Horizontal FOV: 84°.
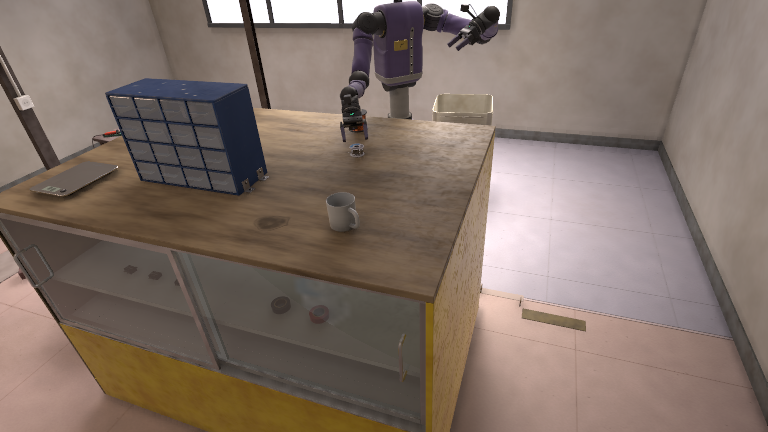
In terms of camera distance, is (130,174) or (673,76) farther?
(673,76)

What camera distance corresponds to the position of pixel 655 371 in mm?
1864

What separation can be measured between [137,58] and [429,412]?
4.88m

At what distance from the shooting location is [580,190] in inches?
124.81

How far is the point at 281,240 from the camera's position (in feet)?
3.64

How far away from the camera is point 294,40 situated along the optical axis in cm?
424.3

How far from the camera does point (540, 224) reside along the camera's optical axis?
2.83 m

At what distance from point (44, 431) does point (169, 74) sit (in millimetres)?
4203

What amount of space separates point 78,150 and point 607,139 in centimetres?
488.8

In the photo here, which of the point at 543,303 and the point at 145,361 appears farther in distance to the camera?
the point at 543,303

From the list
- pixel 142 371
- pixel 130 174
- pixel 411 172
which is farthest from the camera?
pixel 142 371

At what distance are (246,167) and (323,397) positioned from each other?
755 mm

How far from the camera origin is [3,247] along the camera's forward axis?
2.94m

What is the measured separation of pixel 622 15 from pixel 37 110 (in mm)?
4870

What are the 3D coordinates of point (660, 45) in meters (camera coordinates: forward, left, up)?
(3.256, -2.106, 1.299)

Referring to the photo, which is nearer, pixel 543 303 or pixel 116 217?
pixel 116 217

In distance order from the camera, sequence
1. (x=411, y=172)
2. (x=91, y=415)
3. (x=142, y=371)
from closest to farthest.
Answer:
(x=411, y=172) → (x=142, y=371) → (x=91, y=415)

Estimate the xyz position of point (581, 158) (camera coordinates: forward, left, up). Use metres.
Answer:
(3.605, -1.666, 0.485)

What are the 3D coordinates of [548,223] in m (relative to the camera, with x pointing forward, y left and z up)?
(2.838, -1.092, -0.050)

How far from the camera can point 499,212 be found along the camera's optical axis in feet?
9.78

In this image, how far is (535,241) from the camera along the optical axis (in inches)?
105.60

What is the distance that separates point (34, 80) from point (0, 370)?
107.53 inches

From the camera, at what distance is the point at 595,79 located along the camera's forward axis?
3.53 m
